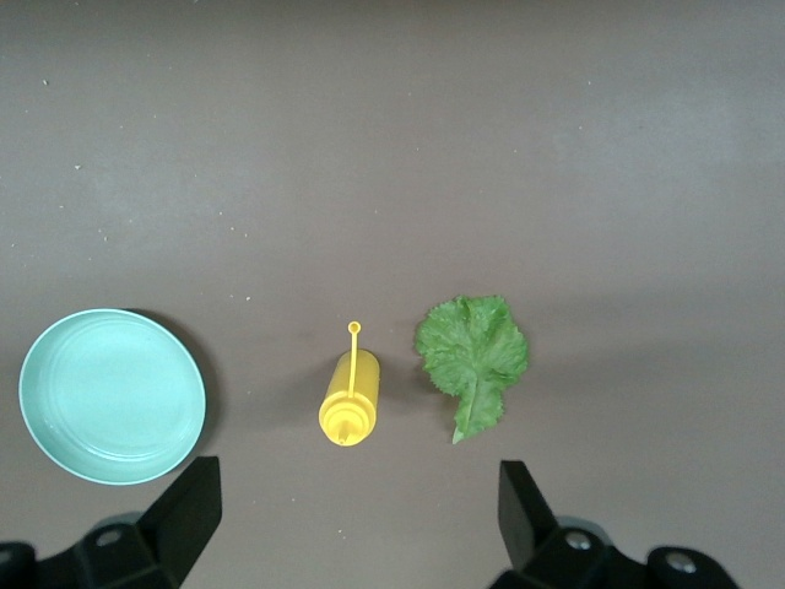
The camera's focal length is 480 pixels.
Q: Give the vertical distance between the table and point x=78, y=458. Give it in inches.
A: ~0.7 inches
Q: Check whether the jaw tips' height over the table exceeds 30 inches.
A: No
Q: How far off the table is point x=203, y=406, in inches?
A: ~1.0 inches
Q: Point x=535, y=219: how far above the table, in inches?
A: ~0.0 inches
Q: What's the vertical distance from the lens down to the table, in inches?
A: ~20.3 inches
